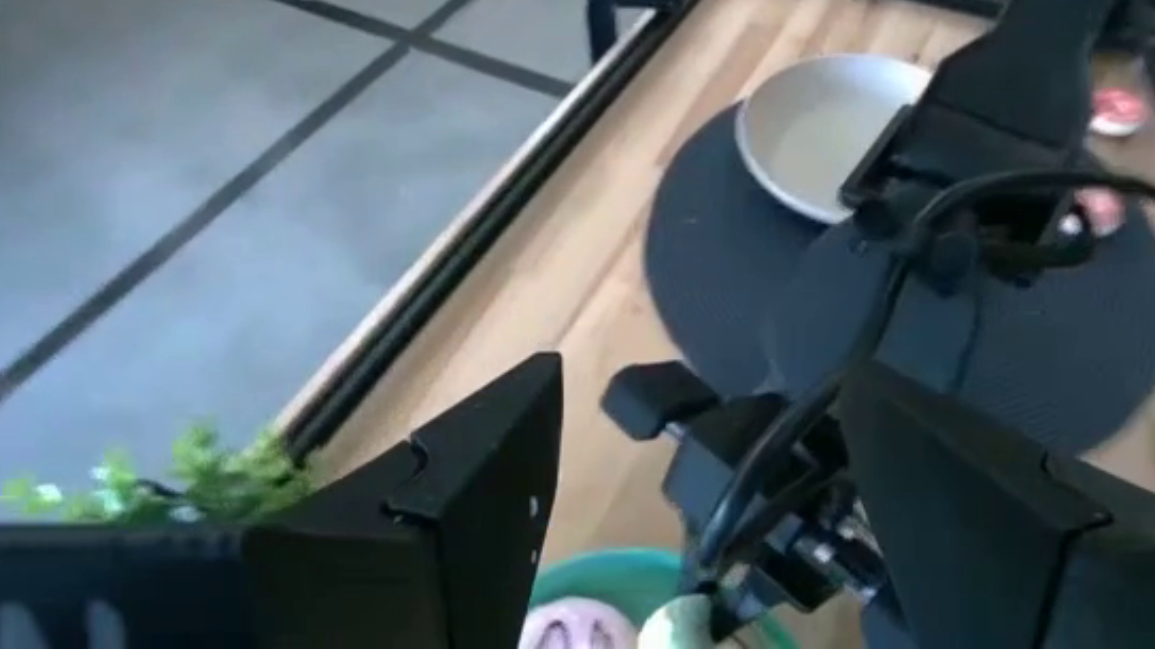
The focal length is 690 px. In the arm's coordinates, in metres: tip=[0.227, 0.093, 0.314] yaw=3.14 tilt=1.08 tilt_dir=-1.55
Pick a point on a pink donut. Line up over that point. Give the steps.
Pink donut: pixel (579, 620)
Spot straight below the gripper: below the image
Gap right in the image ≈ -0.062 m
Gap up in the image ≈ 0.043 m
Image right, in the arm's axes = (cos(yaw), sin(yaw)) = (cos(3.14), sin(3.14)) = (-1.000, 0.002)
Image up, in the arm's axes = (-sin(yaw), cos(yaw)) = (-0.002, -1.000)
Move = gap right * image right + gap up * image up = -0.062 * (-1.000, 0.002) + 0.043 * (-0.002, -1.000) = (0.062, -0.043) m
Goal = tip + move = (0.227, 0.093) + (0.062, -0.043) = (0.289, 0.050) m
Distance to move = sqrt(0.062^2 + (-0.043)^2) = 0.075 m
Already lined up (within 0.02 m)? 0.075 >= 0.02, so no
